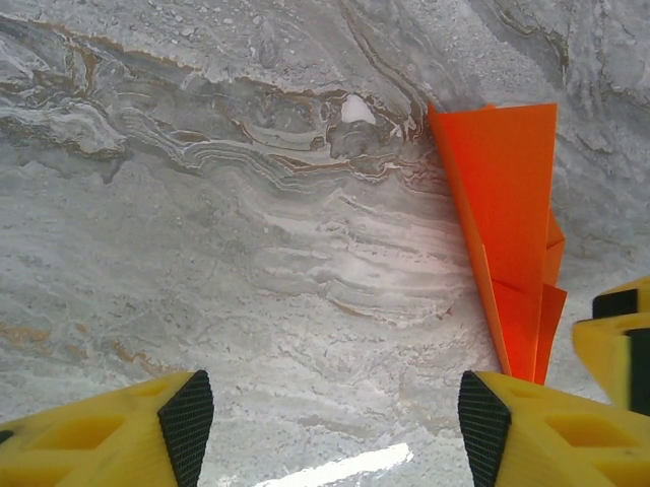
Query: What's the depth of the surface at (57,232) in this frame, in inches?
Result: About 6.4 inches
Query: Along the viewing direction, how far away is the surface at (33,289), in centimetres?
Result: About 15.7 centimetres
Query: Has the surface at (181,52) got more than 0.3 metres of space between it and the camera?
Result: No
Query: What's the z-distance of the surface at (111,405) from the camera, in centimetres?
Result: About 7.1 centimetres
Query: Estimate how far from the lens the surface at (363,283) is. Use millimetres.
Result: About 213 millimetres
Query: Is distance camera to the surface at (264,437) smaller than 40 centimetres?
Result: Yes
